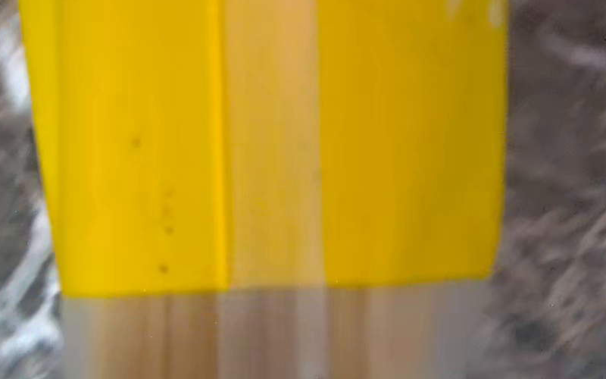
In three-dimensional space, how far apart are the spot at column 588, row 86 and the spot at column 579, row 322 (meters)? 0.042
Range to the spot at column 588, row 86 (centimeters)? 10.4
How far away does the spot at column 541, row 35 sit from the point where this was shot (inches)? 4.1
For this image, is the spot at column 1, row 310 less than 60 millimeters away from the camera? no
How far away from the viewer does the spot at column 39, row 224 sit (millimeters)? 98
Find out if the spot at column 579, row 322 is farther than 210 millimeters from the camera no
